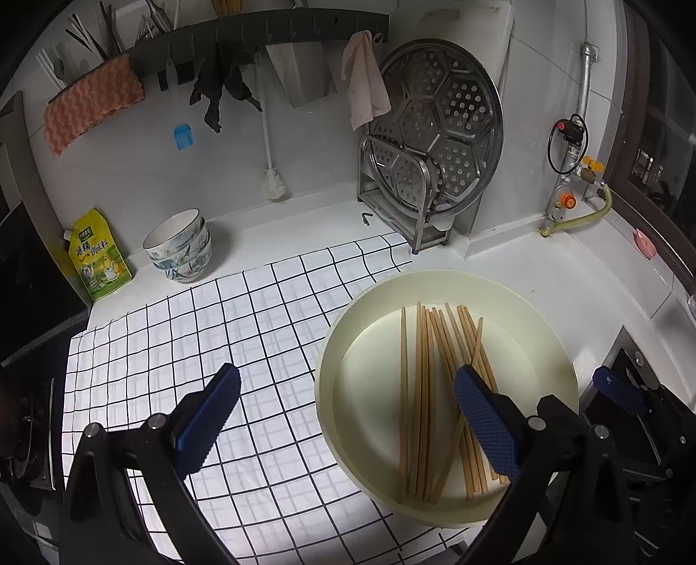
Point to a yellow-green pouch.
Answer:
(99, 261)

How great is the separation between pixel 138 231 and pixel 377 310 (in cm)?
49.2

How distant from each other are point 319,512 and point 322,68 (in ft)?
2.05

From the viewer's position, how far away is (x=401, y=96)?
35.5cm

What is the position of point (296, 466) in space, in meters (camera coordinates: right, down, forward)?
(-0.054, 0.187, 0.237)

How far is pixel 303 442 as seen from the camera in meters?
0.26

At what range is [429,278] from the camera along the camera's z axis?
32.6 cm

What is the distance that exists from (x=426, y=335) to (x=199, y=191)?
18.42 inches

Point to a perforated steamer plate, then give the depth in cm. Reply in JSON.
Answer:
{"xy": [440, 117], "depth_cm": 31.2}

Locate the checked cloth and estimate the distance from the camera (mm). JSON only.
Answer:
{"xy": [244, 313], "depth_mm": 374}

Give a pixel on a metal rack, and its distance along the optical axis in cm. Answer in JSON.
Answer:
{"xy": [400, 204], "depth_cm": 45.8}

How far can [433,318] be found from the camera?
1.098ft

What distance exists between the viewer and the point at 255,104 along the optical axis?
12.99 inches

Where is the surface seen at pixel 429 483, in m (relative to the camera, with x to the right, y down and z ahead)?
(0.080, 0.186, 0.201)

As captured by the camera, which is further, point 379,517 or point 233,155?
point 233,155

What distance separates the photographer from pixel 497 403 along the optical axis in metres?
0.08

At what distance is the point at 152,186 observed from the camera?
373 mm

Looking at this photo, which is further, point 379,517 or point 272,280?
point 272,280

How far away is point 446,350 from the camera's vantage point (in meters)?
0.30

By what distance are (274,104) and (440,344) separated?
0.47m

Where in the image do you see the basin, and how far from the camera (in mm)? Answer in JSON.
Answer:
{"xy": [344, 343], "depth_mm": 295}
